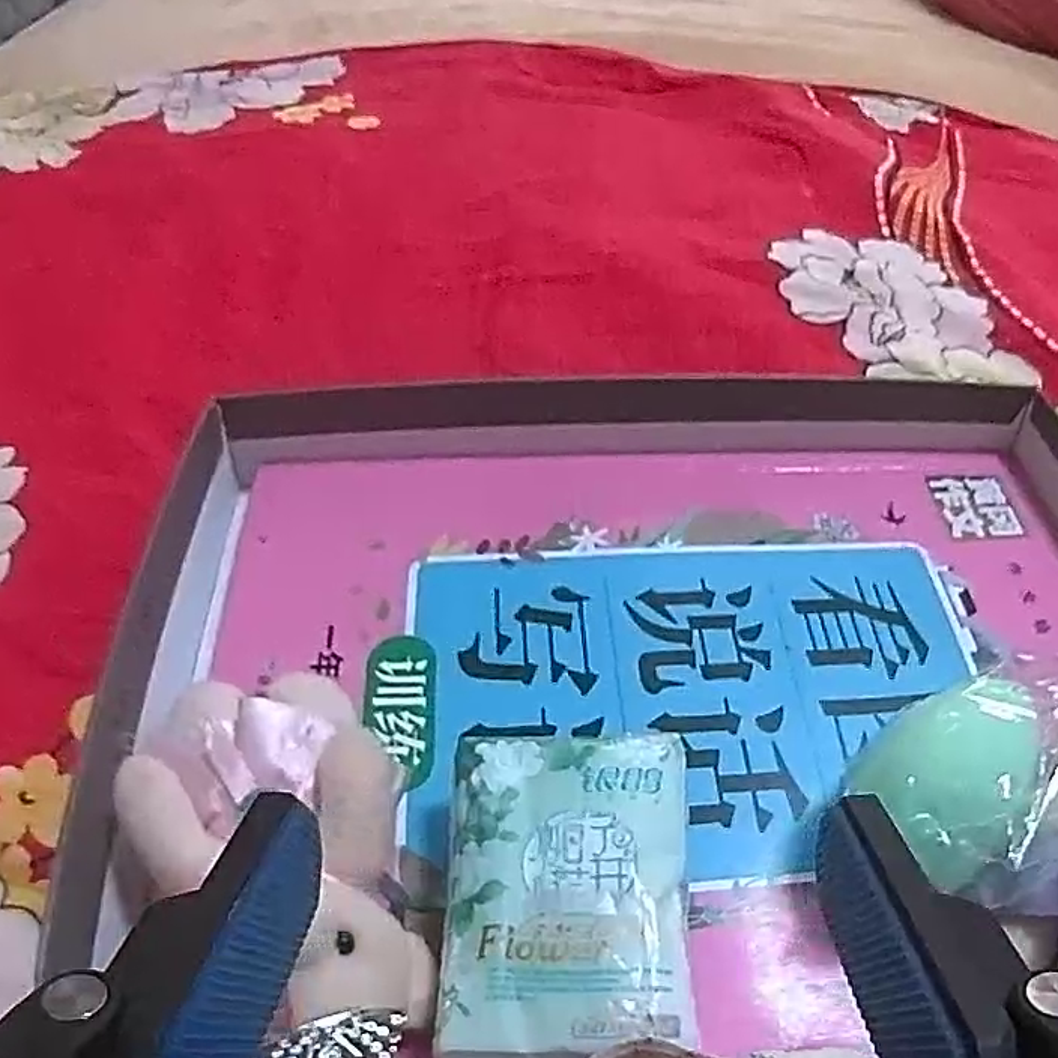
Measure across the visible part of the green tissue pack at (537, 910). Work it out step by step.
Actual span ≈ 4.9 cm
Edge pixels: (446, 914), (682, 905)
Span in the image = √((682 - 446)² + (914 - 905)²) = 236 px
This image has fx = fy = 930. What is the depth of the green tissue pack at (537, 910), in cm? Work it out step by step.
Distance from the camera = focal length × actual span / span in the image = 930 × 4.9 / 236 = 19.3 cm
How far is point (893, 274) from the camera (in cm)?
40.7
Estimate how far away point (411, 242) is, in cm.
39.9
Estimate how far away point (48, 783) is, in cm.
21.9
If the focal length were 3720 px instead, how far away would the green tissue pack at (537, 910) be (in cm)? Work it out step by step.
Distance from the camera = focal length × actual span / span in the image = 3720 × 4.9 / 236 = 77.2 cm
